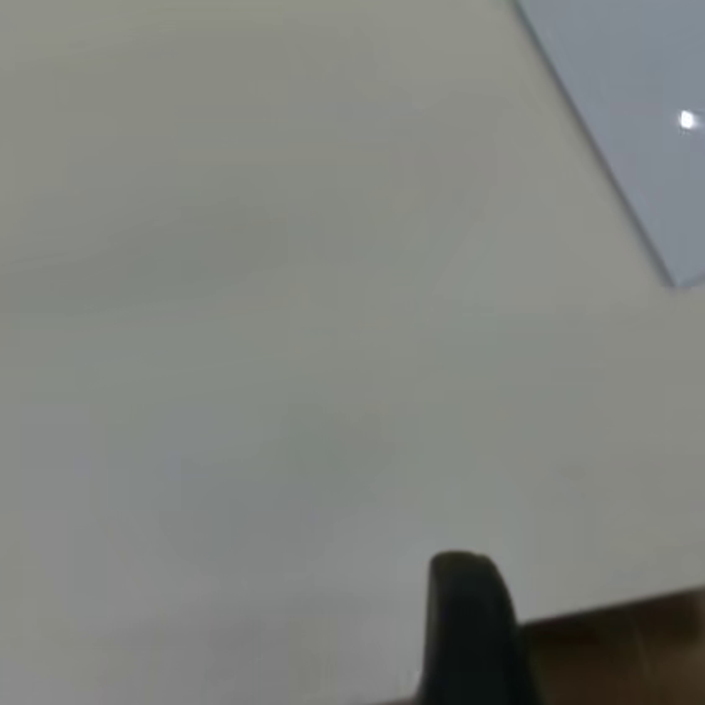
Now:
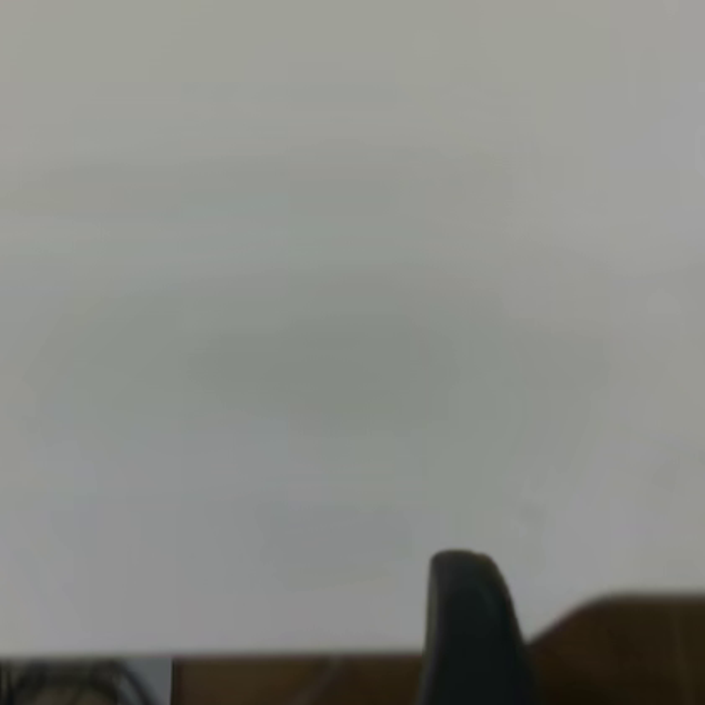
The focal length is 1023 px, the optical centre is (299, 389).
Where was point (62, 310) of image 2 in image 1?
[4, 466]
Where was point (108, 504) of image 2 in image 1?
[82, 636]
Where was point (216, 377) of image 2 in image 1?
[154, 501]
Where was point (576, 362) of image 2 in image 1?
[459, 428]
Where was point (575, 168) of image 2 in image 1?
[430, 248]
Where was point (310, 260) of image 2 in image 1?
[215, 376]
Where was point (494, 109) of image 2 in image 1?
[352, 204]
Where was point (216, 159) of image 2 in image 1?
[114, 296]
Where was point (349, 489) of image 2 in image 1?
[287, 580]
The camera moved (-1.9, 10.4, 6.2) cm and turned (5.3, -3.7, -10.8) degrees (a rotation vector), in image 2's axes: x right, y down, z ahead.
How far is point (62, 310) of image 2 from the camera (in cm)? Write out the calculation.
Same point in image 1: (4, 466)
Lens distortion: small
With the camera's turn undone = (4, 466) rotated by (-5.3, 3.7, 10.8) degrees = (54, 509)
Shift in y = 509 − 310 = 199 px
Pixels from centre = 509 − 389 = 120 px
Depth = (focal length × move down − pixels from centre × move ahead) / shift = (1023 × 10.4 − 120 × 6.2) / 199 = (10639.2 − 744) / 199 = 9895.2 / 199 = 49.7 cm
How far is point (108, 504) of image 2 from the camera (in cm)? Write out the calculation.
Same point in image 1: (82, 636)
Lens distortion: small
With the camera's turn undone = (82, 636) rotated by (-5.3, 3.7, 10.8) degrees = (94, 694)
Shift in y = 694 − 504 = 190 px
Pixels from centre = 694 − 389 = 305 px
Depth = (focal length × move down − pixels from centre × move ahead) / shift = (1023 × 10.4 − 305 × 6.2) / 190 = (10639.2 − 1891) / 190 = 8748.2 / 190 = 46.0 cm
